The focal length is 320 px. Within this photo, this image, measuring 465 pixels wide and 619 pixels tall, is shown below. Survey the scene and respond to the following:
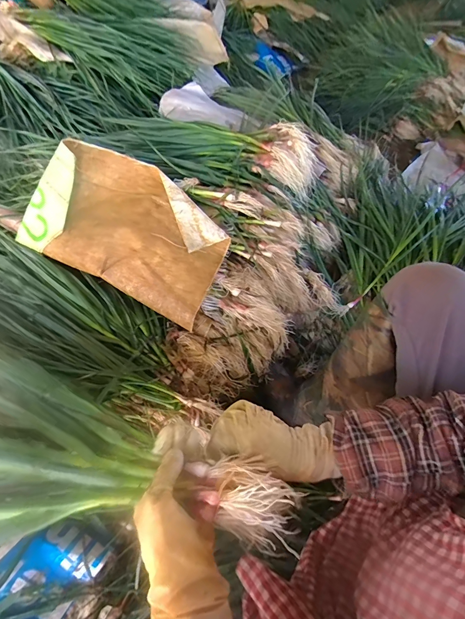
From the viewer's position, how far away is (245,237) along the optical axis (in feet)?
2.117

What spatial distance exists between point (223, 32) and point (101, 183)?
1391 millimetres

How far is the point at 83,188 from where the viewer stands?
65.6 cm

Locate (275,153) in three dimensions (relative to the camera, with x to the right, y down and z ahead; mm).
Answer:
(96, -350, 728)

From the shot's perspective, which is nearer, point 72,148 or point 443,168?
point 72,148

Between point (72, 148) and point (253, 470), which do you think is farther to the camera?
point (72, 148)

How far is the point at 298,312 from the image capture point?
2.377 feet

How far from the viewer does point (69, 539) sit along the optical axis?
47.7 centimetres

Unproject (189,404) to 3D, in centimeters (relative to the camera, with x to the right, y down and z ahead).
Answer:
(-7.3, 16.2, 54.8)

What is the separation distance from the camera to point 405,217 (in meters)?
0.802

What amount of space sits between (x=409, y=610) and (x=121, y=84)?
1.266 m

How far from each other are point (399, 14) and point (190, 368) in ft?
6.754

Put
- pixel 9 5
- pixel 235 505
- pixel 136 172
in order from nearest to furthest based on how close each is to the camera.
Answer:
pixel 235 505, pixel 136 172, pixel 9 5

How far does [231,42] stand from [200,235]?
1455 millimetres

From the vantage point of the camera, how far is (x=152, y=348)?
1.971 ft

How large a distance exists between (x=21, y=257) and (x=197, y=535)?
64.1cm

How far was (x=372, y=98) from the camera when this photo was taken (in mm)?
1435

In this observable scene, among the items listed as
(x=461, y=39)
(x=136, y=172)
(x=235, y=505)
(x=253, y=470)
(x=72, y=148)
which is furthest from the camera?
(x=461, y=39)

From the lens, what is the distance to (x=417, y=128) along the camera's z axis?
1.429 meters

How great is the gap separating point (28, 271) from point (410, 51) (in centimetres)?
180.0

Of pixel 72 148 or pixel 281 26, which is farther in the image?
pixel 281 26

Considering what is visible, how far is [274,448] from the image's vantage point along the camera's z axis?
1.208ft

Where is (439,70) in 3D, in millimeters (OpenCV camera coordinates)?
(926, -1072, 1449)
